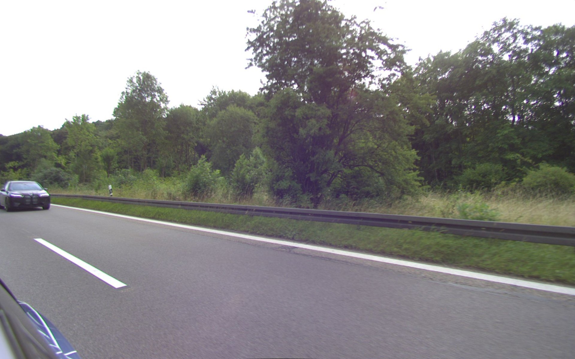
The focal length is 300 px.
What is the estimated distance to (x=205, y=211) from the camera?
1147cm

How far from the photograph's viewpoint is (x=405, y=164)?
38.0 ft

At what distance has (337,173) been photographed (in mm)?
12697

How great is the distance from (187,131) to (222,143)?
122ft

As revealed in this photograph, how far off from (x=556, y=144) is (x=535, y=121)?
4.00m

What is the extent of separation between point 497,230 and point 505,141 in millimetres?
29317

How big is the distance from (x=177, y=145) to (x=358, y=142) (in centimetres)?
6468

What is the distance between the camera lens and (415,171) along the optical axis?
38.0ft

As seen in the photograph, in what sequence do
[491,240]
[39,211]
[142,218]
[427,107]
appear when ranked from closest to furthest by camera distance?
[491,240] → [427,107] → [142,218] → [39,211]

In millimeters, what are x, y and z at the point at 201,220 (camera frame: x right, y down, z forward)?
(-2913, 1459, 10659)

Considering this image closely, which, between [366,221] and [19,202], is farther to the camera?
[19,202]

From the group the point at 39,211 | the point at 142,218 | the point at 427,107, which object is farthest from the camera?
the point at 39,211

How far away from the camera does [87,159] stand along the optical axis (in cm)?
6499

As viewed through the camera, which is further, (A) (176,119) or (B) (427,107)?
(A) (176,119)

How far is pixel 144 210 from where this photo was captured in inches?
541

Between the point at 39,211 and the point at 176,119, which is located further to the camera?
the point at 176,119

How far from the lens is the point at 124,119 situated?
50.8 meters

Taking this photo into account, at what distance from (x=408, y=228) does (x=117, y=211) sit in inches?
571

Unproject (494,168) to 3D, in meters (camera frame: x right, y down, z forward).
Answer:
(19.47, -0.85, 27.54)

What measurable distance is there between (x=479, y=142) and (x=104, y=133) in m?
71.6

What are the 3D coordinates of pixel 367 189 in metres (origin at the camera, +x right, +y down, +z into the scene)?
(3.24, 0.41, 11.41)

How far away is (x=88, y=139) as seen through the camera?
6586cm

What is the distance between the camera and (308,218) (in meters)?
8.03
